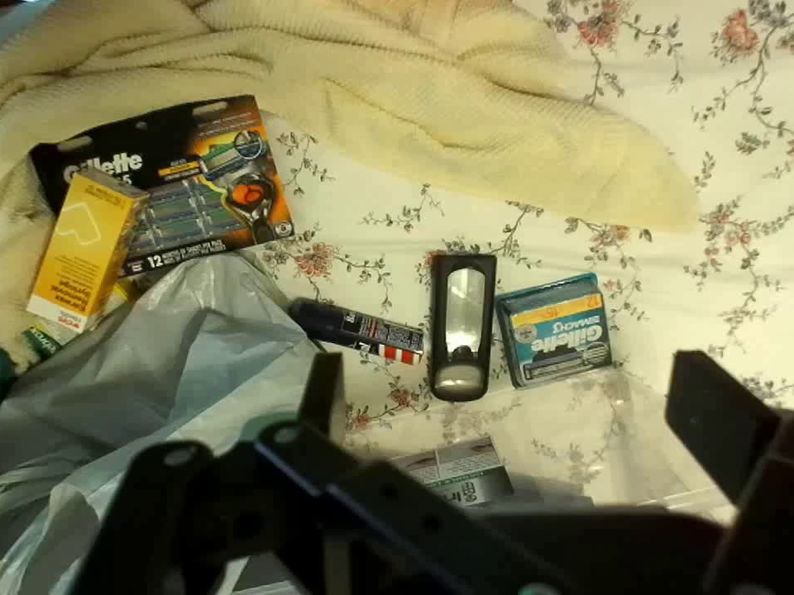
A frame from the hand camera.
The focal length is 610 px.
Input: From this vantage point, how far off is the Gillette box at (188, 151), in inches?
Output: 20.9 in.
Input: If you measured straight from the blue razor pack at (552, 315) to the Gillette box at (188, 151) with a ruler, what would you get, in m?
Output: 0.361 m.
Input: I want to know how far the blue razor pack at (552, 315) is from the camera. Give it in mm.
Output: 570 mm.
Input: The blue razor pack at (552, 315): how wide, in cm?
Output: 9.9 cm.
